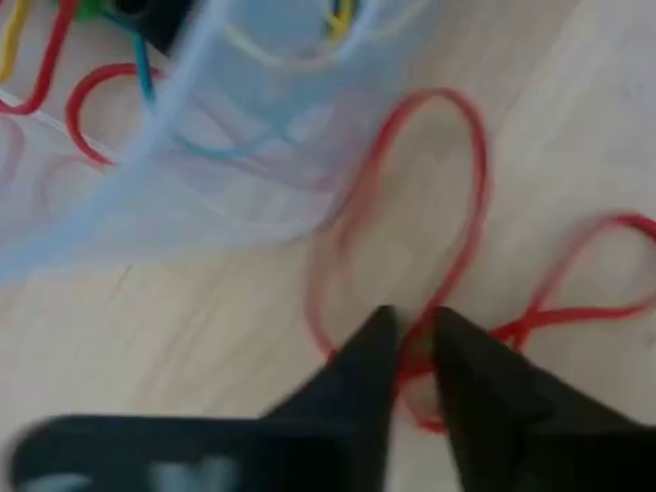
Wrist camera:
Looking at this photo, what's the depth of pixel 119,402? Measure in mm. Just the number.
116
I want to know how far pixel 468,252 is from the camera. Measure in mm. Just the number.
97
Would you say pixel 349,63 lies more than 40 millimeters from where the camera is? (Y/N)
Y
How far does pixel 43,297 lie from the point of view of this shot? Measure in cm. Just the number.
12.3
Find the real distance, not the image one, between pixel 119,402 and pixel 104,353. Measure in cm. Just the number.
1.3
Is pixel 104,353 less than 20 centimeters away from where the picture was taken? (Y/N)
Y
